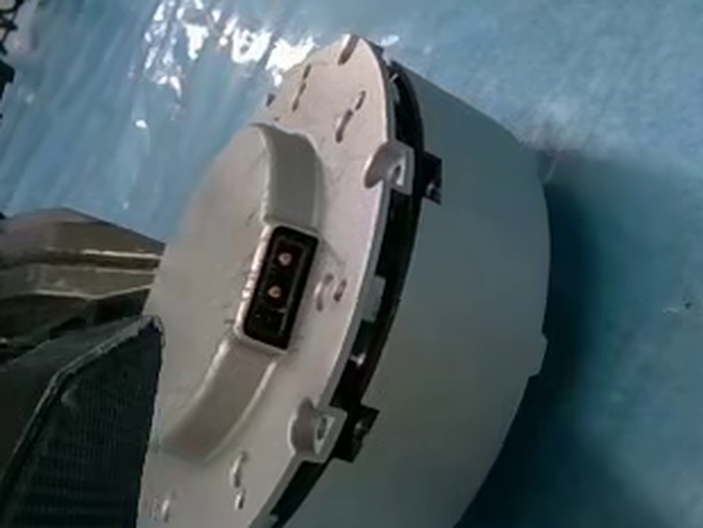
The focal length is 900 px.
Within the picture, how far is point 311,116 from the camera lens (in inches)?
5.45

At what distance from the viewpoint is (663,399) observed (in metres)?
0.12

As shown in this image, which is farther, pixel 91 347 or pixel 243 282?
pixel 243 282

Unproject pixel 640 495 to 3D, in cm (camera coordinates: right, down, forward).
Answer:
(4.0, 3.2, 12.1)

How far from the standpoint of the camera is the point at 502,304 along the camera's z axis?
0.11 metres

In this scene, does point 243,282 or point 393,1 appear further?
point 393,1

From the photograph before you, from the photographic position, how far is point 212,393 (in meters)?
0.12

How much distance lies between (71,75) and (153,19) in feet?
0.52

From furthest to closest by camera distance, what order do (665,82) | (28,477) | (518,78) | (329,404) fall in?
(518,78)
(665,82)
(329,404)
(28,477)

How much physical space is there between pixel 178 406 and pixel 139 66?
0.35m

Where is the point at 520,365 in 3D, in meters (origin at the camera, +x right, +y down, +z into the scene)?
(0.022, 0.013, 0.115)

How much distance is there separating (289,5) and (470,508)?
8.25 inches

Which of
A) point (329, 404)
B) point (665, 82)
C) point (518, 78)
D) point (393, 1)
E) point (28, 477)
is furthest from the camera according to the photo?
point (393, 1)

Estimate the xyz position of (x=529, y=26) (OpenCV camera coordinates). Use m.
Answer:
(0.037, -0.049, 0.183)

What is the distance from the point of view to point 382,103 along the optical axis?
0.390 ft

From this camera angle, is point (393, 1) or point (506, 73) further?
point (393, 1)

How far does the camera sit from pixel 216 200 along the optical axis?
143 mm

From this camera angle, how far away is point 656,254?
0.13m

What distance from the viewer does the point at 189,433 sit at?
0.12 m

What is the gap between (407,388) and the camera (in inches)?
4.34

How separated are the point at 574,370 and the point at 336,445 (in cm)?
4.7
